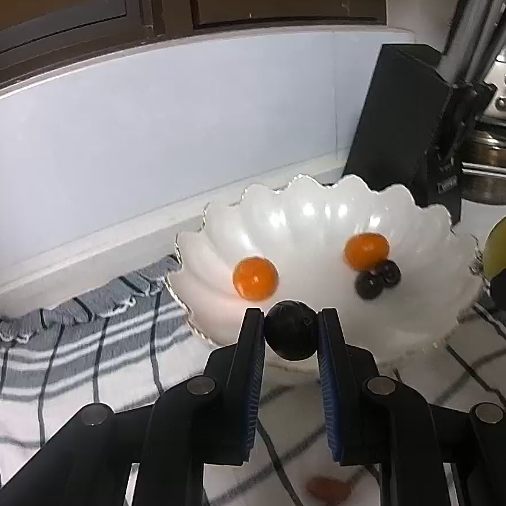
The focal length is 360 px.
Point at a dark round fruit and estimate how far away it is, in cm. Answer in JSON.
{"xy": [291, 331], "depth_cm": 11.3}
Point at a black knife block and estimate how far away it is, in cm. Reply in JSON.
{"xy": [400, 125], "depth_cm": 38.4}
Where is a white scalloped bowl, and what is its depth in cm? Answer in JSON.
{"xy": [426, 235], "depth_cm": 36.1}
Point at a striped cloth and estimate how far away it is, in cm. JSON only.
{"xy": [23, 390], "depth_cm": 24.7}
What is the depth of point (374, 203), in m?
0.414
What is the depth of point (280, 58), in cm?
41.6
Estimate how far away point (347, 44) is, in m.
0.459
